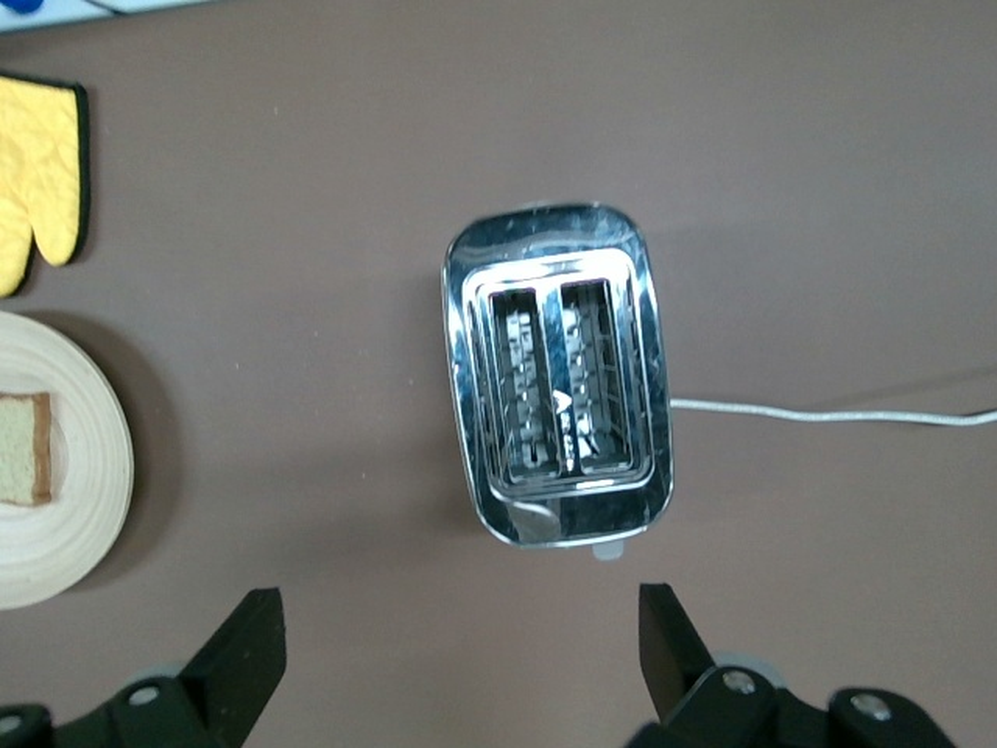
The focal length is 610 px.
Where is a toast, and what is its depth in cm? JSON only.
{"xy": [24, 451], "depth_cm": 61.8}
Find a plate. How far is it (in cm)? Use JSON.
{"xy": [78, 499], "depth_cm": 61.4}
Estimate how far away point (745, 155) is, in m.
0.59
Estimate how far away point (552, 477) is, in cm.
44.1
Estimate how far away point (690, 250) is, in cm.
60.0
